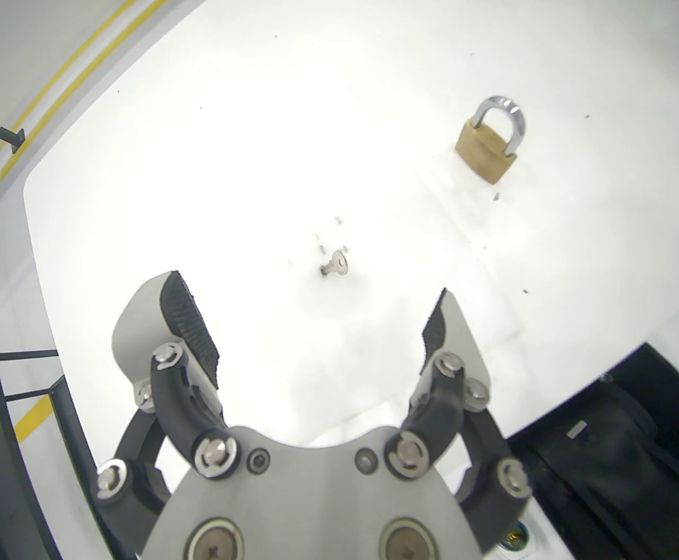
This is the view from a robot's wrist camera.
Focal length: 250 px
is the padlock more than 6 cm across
No.
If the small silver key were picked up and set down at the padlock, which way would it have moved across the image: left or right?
Right.
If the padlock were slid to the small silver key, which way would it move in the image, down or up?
Down.
